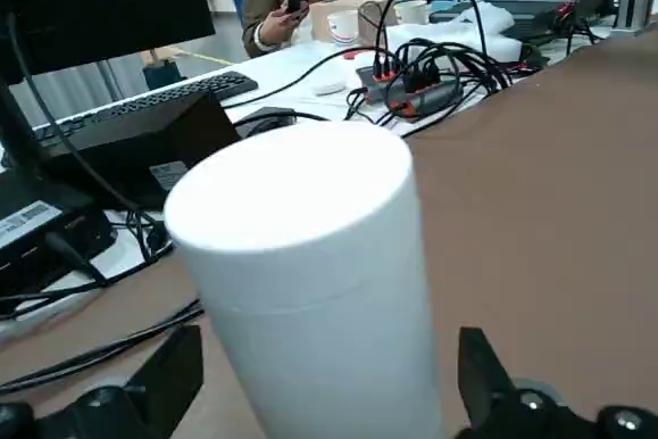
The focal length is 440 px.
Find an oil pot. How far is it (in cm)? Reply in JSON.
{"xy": [302, 287], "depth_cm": 8.6}
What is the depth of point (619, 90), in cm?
55.7
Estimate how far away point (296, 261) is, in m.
0.082
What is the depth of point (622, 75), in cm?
60.1
